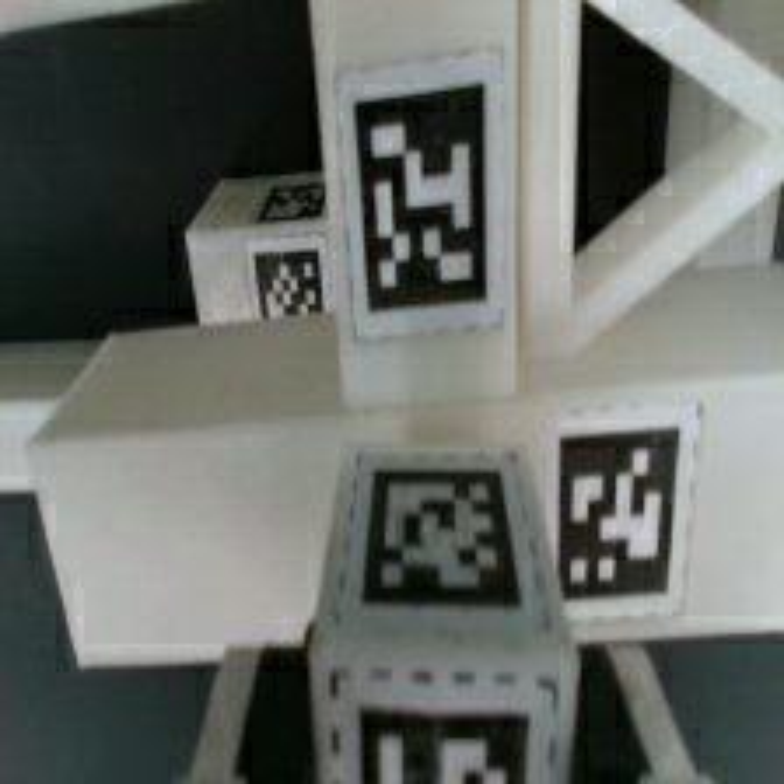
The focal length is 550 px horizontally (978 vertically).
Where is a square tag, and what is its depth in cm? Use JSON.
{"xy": [421, 141], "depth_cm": 8.5}
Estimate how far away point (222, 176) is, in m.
0.193
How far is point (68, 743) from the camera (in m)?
0.265
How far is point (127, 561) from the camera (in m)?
0.106
